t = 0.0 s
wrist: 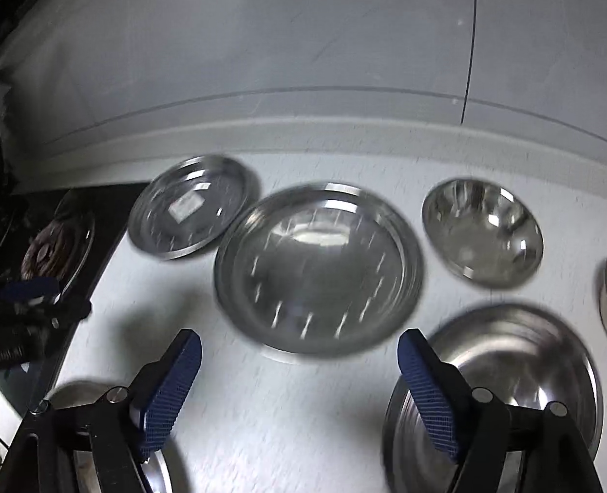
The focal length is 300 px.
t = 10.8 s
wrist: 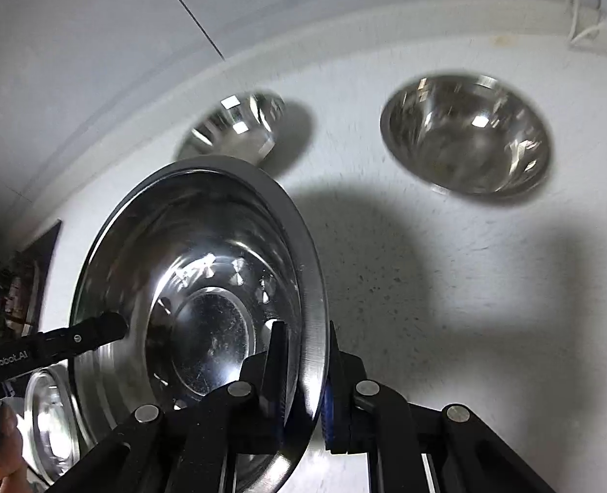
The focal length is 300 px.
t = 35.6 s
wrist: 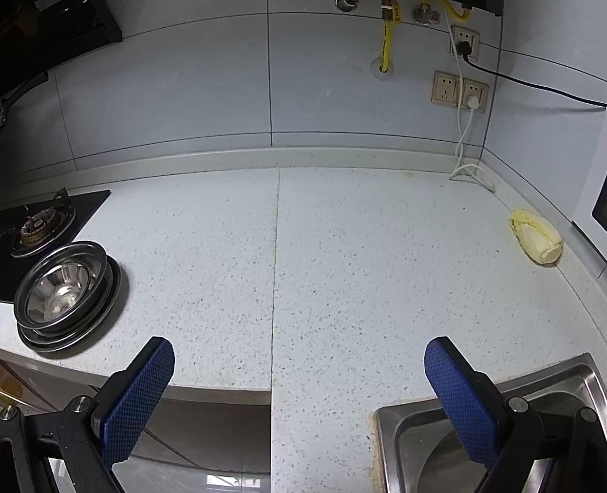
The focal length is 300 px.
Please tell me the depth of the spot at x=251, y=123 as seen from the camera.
About 64.6cm.
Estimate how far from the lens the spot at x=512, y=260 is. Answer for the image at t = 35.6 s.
Around 44.6cm.
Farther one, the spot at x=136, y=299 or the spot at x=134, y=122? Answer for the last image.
That's the spot at x=134, y=122.
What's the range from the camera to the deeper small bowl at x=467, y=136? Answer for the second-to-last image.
About 18.6cm from the camera.
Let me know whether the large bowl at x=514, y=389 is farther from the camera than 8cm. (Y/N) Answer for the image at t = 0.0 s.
Y
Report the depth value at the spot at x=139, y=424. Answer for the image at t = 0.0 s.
It's roughly 6.3cm from the lens.
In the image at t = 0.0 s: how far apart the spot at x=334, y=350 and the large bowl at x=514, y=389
My estimate is 15.3cm.
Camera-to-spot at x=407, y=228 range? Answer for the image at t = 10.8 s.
Maybe 18.3cm.
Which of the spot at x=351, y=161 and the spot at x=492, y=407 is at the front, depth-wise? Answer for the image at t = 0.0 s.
Should be the spot at x=492, y=407.
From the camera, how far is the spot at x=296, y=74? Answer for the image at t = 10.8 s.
It's about 29.8cm away.
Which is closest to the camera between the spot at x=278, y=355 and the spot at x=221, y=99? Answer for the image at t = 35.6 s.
The spot at x=278, y=355.
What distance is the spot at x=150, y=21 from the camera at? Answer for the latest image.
About 45.7cm from the camera.
